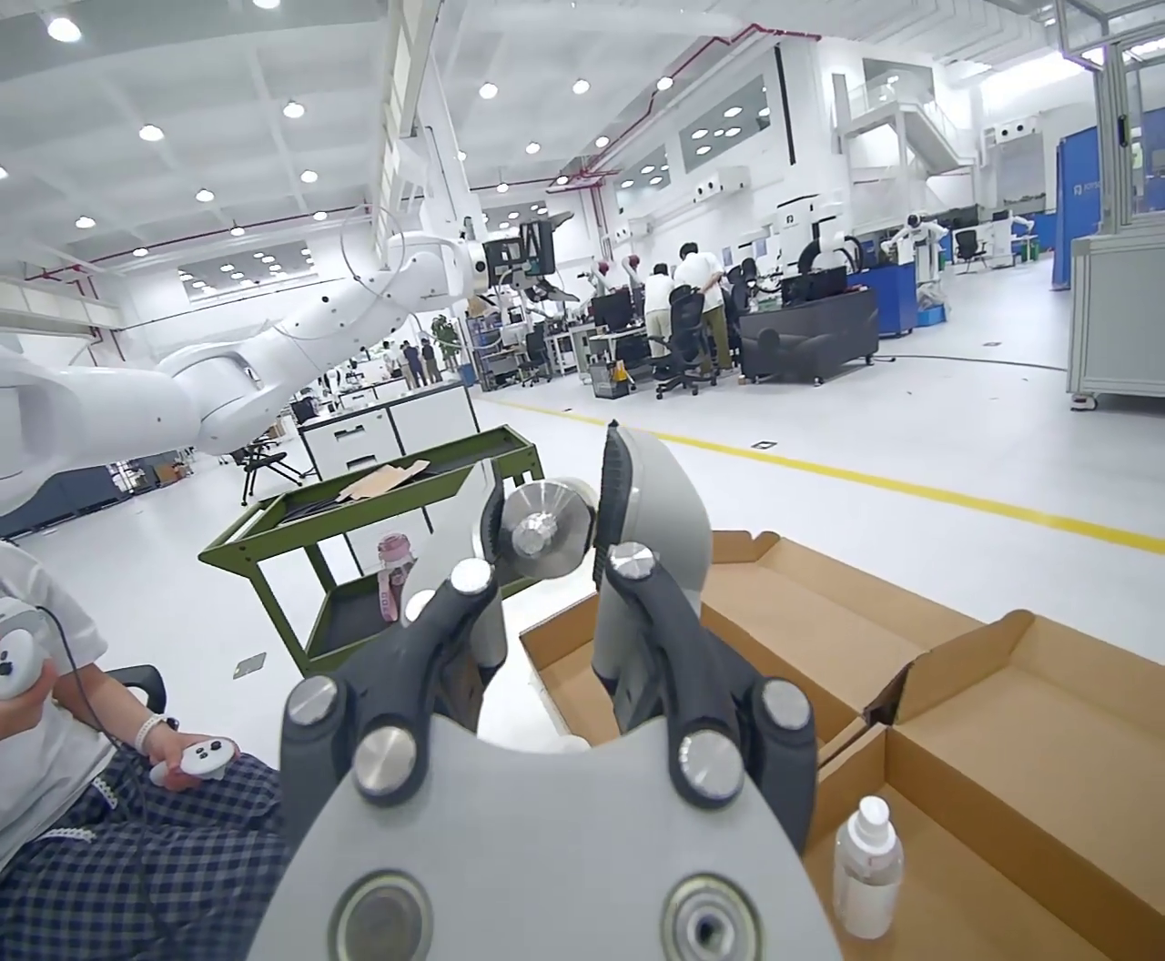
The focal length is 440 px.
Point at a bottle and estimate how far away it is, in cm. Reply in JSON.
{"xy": [867, 865], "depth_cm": 23.2}
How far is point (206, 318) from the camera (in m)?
6.639
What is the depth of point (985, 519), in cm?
152.3
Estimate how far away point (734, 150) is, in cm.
586.8
